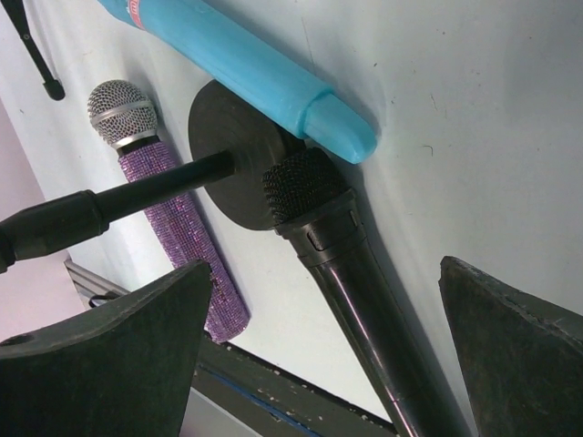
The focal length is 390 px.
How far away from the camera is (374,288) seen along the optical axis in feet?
0.695

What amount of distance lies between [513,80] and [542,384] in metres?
0.122

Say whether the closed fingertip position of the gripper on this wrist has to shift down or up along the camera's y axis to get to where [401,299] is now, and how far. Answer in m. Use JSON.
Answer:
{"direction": "down", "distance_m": 0.032}

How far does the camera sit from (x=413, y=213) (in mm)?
206

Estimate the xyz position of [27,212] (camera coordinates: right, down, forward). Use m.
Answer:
(-0.122, -0.003, 0.192)

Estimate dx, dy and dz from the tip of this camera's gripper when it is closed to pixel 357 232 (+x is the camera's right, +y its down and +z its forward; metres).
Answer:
(0.023, -0.010, 0.060)

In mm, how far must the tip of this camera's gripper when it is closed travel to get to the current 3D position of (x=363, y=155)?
70

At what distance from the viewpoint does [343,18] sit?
19.2cm

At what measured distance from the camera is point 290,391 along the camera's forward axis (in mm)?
378

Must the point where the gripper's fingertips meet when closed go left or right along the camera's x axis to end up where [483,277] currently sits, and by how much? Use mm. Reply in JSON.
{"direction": "right", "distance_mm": 45}

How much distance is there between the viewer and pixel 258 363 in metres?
0.403

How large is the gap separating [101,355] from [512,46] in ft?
0.552

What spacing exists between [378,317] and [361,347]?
0.023 meters

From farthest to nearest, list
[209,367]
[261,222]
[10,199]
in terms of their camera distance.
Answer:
[10,199] → [209,367] → [261,222]

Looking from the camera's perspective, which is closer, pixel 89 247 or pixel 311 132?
pixel 311 132

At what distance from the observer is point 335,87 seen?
21.1 cm

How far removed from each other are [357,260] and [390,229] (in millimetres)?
29

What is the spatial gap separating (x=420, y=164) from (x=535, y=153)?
53mm

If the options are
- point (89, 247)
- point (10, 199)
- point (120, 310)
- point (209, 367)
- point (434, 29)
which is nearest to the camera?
point (120, 310)

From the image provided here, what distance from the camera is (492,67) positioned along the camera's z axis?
153 millimetres

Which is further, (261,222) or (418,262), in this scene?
(261,222)

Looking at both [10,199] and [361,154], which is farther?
[10,199]

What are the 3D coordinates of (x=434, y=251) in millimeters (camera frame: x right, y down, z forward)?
(77, 18, 205)

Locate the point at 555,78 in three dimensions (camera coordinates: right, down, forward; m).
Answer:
(0.100, -0.053, 0.139)

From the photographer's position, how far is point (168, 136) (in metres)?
0.352

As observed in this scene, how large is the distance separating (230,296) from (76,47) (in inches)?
11.65

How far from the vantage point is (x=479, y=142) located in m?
0.167
